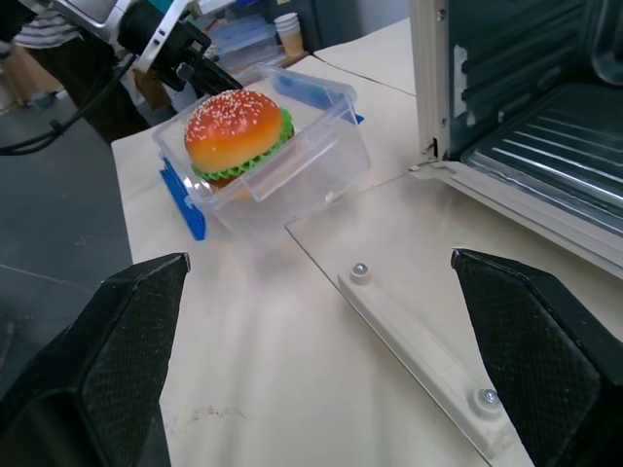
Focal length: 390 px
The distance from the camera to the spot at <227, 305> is 31.5 centimetres.
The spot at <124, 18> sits 35.1 centimetres from the camera.
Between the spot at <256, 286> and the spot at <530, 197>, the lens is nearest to the spot at <530, 197>.
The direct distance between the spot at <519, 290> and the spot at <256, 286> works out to 26.7 centimetres.
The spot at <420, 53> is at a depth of 27.4 centimetres.
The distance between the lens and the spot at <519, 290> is 7.4 centimetres.
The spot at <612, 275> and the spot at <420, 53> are 19.7 centimetres apart.
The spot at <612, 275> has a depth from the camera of 24.2 centimetres.
